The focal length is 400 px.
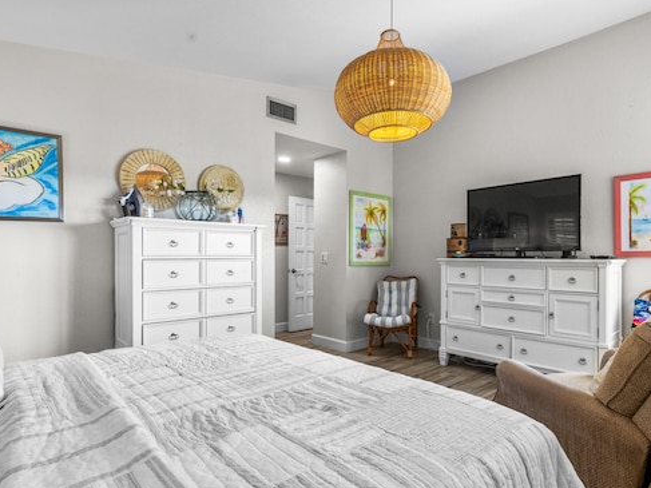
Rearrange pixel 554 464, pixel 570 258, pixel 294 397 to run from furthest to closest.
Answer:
1. pixel 570 258
2. pixel 294 397
3. pixel 554 464

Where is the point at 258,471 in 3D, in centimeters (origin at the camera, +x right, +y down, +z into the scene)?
(-13, 47, 83)

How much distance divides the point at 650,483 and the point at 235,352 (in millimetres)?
1608

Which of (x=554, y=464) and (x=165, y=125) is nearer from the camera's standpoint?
(x=554, y=464)

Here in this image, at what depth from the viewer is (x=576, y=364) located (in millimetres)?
2992

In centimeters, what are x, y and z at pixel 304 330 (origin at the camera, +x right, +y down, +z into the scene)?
(-29, 127, 582)

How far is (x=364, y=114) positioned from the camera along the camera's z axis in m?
2.02

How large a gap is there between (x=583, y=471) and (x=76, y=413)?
5.55ft

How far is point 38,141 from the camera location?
9.33 ft

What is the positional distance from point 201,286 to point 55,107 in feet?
5.22

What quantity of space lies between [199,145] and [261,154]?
0.58m

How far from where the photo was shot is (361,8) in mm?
2608

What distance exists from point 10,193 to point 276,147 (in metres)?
2.44

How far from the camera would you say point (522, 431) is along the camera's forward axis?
979mm

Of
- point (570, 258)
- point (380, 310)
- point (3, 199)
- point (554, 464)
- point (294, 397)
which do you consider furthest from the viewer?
point (380, 310)

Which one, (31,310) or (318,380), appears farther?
(31,310)

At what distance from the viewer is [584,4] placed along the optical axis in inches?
108

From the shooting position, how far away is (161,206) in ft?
10.8

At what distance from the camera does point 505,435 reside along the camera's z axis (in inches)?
37.5

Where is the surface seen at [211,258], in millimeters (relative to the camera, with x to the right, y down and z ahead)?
(-849, 112, 3079)

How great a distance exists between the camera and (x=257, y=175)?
12.6ft

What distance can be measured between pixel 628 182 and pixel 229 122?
3470 mm

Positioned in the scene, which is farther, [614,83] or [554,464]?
[614,83]
